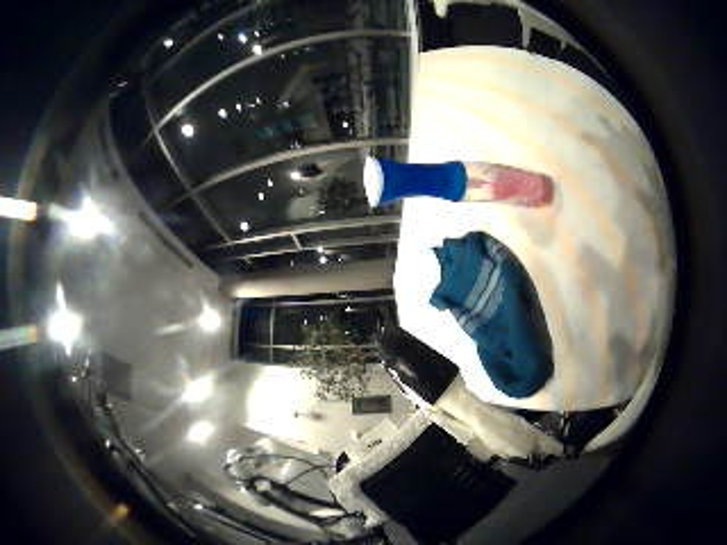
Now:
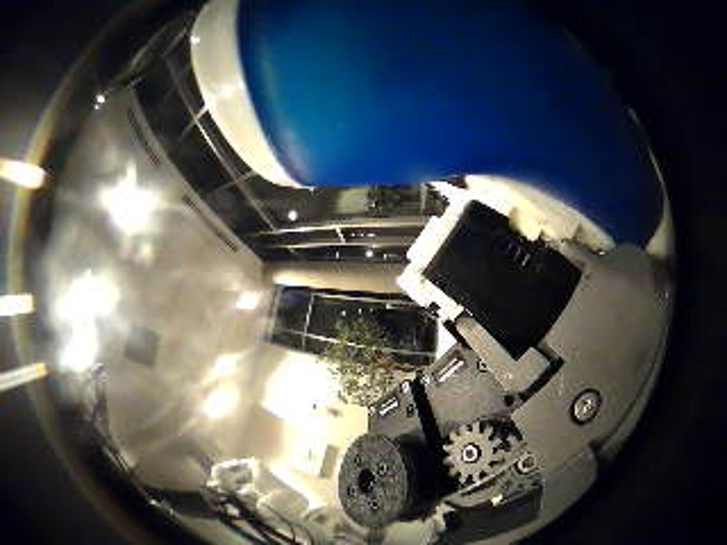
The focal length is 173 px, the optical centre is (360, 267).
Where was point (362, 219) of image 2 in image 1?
[315, 223]
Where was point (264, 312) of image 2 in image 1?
[227, 329]
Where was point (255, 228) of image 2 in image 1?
[210, 241]
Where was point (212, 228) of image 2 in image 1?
[167, 244]
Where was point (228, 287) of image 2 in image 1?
[189, 305]
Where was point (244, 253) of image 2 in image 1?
[199, 269]
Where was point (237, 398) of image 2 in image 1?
[217, 420]
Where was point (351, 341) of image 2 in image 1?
[319, 343]
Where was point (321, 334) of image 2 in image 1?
[288, 343]
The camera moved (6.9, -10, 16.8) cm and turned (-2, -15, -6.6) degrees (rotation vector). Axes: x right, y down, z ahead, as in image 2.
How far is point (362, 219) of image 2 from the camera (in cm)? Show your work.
Same point in image 1: (315, 223)
Lens distortion: small
Corrected for the turn = (315, 223) rotated by (2, 15, 6.6) degrees = (367, 216)
Disparity in x = 367 - 362 = 5 px, too small to triangulate
Depth by eye ≈ 257.1 cm
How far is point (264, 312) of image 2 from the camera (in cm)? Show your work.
Same point in image 1: (227, 329)
Lens distortion: too large to triangulate
Depth by eye ≈ 389.3 cm
